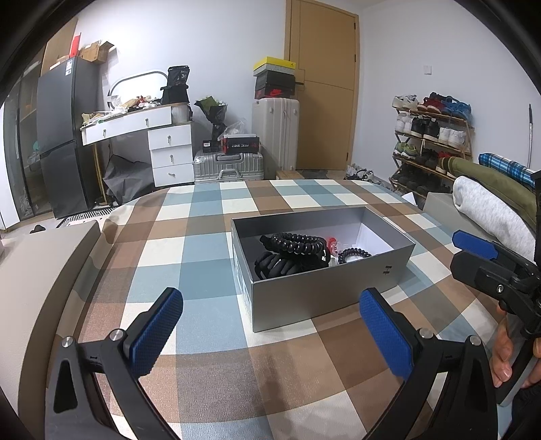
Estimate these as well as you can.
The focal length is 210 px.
farther one between the spot at (301, 314) and the spot at (151, 181): spot at (151, 181)
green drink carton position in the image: not visible
grey box (x, y): (325, 298)
the spot at (328, 73) distance from the spot at (343, 284) (centimeters): 237.8
